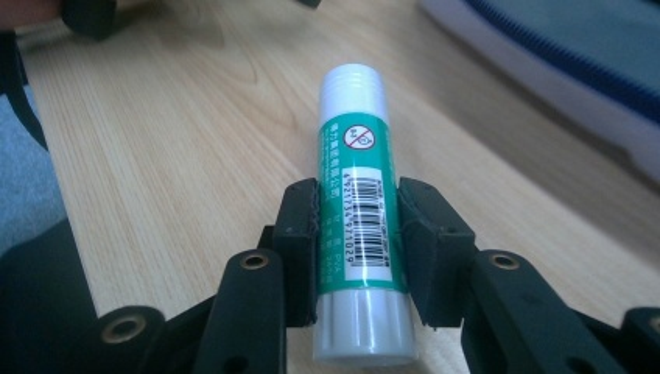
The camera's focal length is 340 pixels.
What is the Euclidean distance between the spot at pixel <467, 181> and the spot at pixel <368, 155>? Answer in inches.
2 inches
If I'm looking through this camera, how far away is the spot at pixel <621, 264>? Answer in inches.
4 inches
How far do you reckon the green glue stick seen at <358, 203> is from the spot at pixel <178, 86>? Answer in inches.
5 inches
